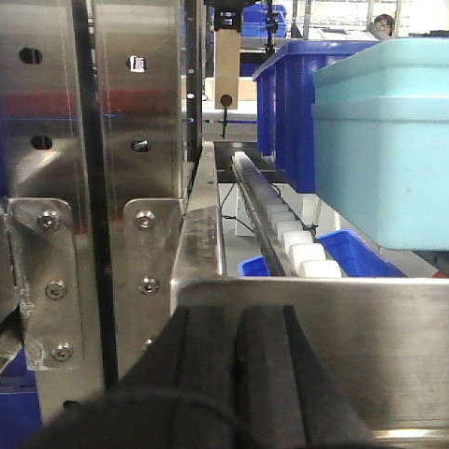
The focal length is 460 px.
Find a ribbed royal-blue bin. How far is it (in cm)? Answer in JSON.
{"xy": [284, 79], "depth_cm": 56.7}
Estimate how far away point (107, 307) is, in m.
0.326
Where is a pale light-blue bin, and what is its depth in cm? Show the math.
Position in the image: (426, 144)
Opposite edges: (425, 39), (425, 249)
Span in the image = 249 - 39 = 210 px
True span ≈ 13.1 cm
Depth = focal length × true span / span in the image = 460 × 13.1 / 210 = 28.7 cm
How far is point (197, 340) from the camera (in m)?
0.093
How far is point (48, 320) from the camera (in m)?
0.316
